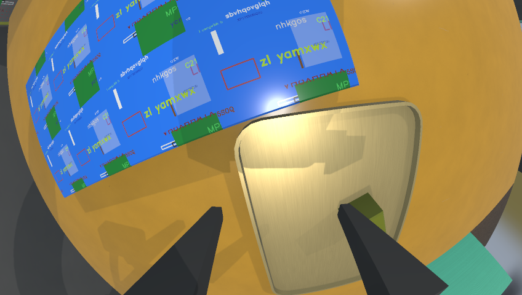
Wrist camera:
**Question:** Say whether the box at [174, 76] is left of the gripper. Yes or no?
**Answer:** Yes.

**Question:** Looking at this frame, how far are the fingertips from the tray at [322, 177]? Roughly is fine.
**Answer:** 5 centimeters.

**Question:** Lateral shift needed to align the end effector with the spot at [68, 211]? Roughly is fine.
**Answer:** 31 centimeters left.

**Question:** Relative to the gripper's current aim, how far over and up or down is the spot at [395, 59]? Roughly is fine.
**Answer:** 9 centimeters right; 9 centimeters up.

